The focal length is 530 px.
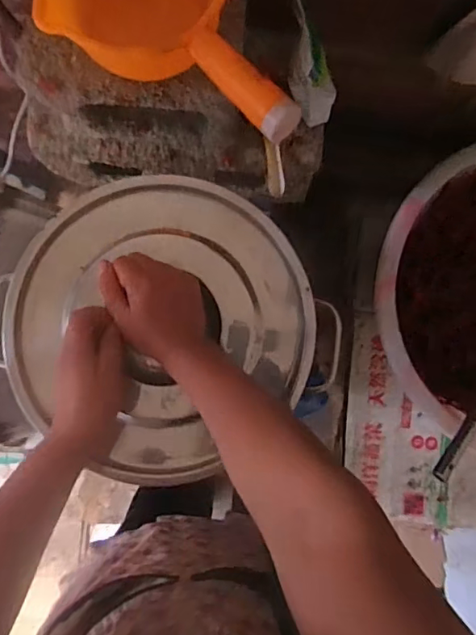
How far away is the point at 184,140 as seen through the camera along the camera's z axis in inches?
26.14

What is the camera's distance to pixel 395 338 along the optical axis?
2.746 feet

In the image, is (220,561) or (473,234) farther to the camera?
(473,234)

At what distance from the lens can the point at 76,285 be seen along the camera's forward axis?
1.852 ft

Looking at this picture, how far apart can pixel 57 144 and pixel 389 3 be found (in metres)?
0.699

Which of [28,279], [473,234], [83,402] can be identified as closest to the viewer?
[83,402]

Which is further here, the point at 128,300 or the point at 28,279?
the point at 28,279

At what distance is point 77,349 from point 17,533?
0.155 m

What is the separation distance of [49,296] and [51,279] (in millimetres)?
18

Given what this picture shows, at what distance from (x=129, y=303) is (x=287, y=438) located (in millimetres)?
197

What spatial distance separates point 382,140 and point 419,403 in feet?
1.830

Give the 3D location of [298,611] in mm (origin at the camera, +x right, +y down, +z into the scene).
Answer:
(38, 184, 347)

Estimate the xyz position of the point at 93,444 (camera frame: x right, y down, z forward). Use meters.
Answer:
(-0.128, 0.111, 0.483)

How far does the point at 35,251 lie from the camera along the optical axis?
22.02 inches

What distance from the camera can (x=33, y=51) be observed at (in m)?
0.529

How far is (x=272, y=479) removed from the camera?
15.85 inches

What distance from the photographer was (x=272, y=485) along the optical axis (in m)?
0.401

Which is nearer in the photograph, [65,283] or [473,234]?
[65,283]

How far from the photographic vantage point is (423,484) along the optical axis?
1.313 metres

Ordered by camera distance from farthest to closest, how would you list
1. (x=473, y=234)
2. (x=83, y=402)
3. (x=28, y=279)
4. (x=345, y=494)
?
(x=473, y=234), (x=28, y=279), (x=83, y=402), (x=345, y=494)

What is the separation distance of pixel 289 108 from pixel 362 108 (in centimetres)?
74.6

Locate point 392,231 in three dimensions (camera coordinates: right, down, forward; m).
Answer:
(0.246, -0.139, 0.835)

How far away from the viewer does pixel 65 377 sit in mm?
496
